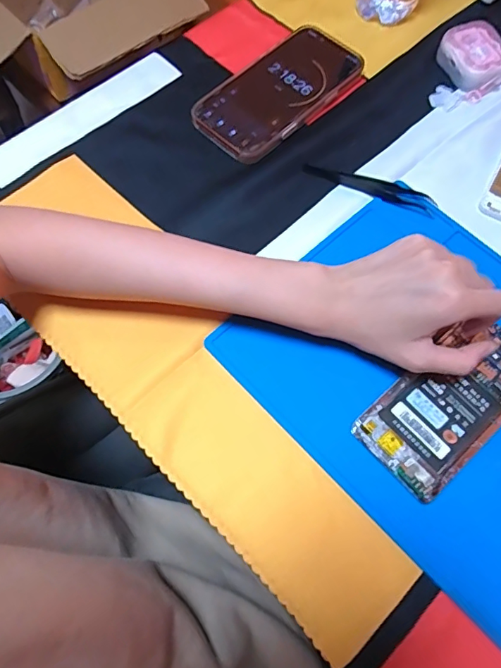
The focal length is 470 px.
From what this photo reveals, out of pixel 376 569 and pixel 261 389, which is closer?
pixel 376 569

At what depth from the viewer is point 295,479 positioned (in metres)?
0.31

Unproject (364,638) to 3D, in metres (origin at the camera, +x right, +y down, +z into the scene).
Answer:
(0.070, 0.186, 0.277)

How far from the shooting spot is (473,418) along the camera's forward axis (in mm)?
329

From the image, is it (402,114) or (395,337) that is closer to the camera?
(395,337)

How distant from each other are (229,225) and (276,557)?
0.25 m

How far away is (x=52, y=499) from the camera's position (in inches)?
12.74

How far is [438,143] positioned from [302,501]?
0.34m

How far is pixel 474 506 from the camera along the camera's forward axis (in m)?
0.31

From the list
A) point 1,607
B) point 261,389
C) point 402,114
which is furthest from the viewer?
point 402,114

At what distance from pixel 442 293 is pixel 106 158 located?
1.047 feet

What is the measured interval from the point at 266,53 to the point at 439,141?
0.19 metres

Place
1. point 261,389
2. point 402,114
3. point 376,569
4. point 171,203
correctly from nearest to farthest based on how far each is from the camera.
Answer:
point 376,569 < point 261,389 < point 171,203 < point 402,114

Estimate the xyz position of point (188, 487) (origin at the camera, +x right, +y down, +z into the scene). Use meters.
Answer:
(-0.042, 0.104, 0.311)

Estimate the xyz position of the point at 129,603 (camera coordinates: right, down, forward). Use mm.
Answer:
(-78, 174, 292)

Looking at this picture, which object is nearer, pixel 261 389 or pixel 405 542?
pixel 405 542

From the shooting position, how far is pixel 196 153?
43.2 cm

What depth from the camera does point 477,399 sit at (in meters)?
0.34

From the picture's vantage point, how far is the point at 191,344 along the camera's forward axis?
1.163ft

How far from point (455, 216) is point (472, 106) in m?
0.13

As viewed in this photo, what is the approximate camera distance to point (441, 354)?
0.31m

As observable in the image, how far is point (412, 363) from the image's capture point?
312mm

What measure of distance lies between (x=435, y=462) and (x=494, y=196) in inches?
9.52
